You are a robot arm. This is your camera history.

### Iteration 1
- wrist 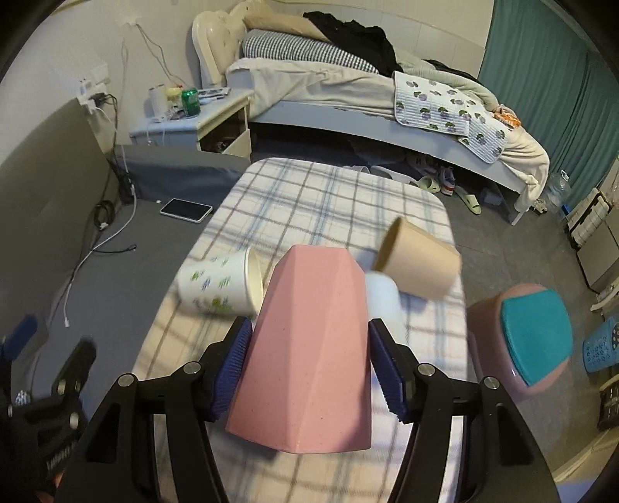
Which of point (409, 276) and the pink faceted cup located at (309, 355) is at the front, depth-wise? The pink faceted cup located at (309, 355) is closer.

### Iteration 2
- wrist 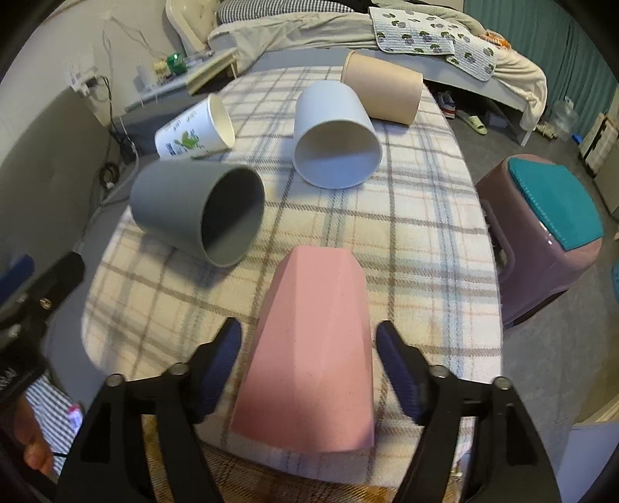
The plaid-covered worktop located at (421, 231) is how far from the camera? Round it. It's about 17cm away.
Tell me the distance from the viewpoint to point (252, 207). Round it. Its depth is about 18cm.

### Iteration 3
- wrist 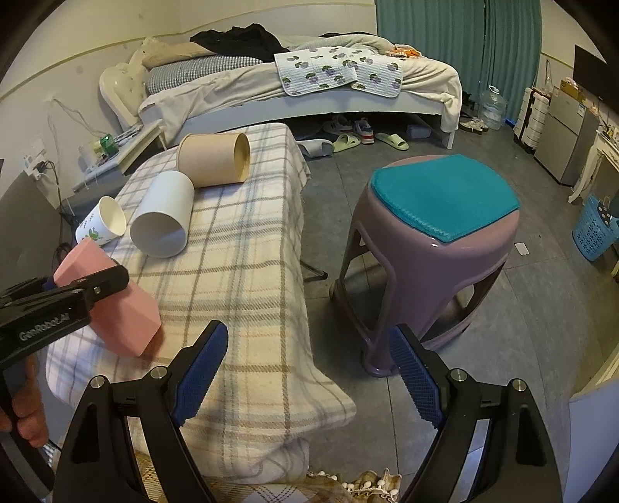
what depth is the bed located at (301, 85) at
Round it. I'd say 99cm.
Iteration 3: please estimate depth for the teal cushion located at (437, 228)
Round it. Maybe 29cm.
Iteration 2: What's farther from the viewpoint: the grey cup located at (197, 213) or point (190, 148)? Probably point (190, 148).
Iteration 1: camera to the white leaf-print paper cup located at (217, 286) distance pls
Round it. Depth: 22cm.
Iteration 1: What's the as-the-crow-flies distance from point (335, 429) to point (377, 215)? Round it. Roughly 35cm.
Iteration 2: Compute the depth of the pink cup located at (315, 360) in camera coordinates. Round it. 9cm, roughly.
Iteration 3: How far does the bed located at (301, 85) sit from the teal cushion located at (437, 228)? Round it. About 113cm, straight-line.
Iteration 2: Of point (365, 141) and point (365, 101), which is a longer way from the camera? It would be point (365, 101).
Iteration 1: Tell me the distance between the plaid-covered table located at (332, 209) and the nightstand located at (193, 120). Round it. Close to 69cm.
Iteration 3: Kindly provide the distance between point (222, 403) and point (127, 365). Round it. Looks like 12cm.
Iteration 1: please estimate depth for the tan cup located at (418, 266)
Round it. The depth is 24cm.
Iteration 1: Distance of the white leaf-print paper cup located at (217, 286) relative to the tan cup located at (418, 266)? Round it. I'd say 21cm.
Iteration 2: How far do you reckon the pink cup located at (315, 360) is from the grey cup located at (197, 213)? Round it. They're about 10cm apart.
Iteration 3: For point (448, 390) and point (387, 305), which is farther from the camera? Farther: point (387, 305)
